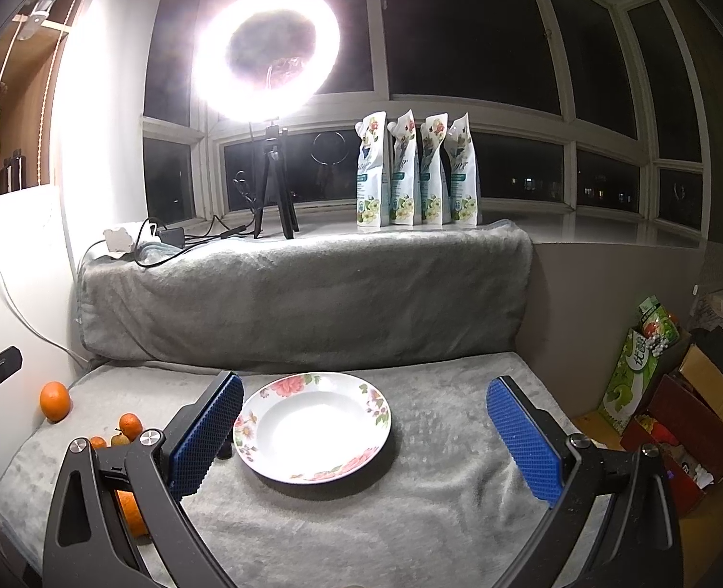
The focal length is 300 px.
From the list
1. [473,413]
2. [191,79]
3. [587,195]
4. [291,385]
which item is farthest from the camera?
[587,195]

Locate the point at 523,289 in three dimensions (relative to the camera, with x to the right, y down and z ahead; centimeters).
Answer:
(24.8, -0.7, 40.7)

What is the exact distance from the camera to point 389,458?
279 millimetres

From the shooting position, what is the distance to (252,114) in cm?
41.8

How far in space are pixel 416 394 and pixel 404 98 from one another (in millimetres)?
1087

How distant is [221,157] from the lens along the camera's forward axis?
1.027 m

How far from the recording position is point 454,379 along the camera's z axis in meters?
0.394

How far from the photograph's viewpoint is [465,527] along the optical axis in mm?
183

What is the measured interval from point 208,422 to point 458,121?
0.604 meters

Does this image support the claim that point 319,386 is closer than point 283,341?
Yes

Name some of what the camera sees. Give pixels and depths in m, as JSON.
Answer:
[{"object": "plate", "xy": [313, 428], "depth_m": 0.324}, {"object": "blanket-covered ledge", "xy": [304, 287], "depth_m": 0.398}, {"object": "tripod", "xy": [279, 164], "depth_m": 0.459}]

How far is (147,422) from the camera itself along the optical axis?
312 millimetres

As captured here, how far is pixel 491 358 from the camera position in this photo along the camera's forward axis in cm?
42.8

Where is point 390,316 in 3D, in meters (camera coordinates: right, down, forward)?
(0.041, 0.032, 0.423)

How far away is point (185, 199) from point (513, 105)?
1432mm

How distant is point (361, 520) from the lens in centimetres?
20.8

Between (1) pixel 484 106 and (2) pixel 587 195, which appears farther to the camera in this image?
(2) pixel 587 195

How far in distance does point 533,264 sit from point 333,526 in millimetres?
436
